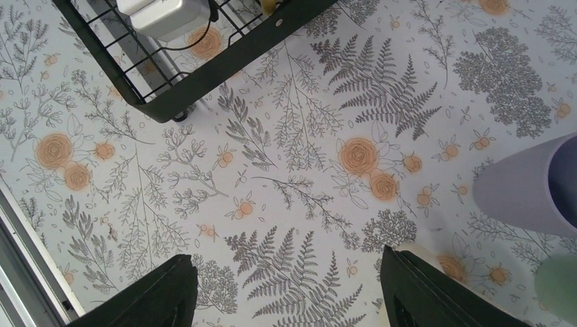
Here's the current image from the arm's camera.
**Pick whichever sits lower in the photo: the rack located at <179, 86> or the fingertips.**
the fingertips

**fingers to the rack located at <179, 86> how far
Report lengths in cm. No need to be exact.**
21

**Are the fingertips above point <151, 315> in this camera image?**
yes

